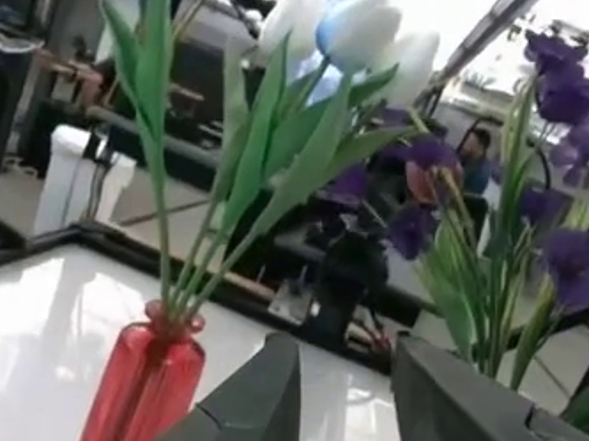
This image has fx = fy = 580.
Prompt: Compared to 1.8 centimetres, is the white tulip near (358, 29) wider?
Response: yes

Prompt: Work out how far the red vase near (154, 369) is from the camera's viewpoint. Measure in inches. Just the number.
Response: 12.6

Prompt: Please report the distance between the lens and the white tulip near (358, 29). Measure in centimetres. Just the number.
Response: 29.7

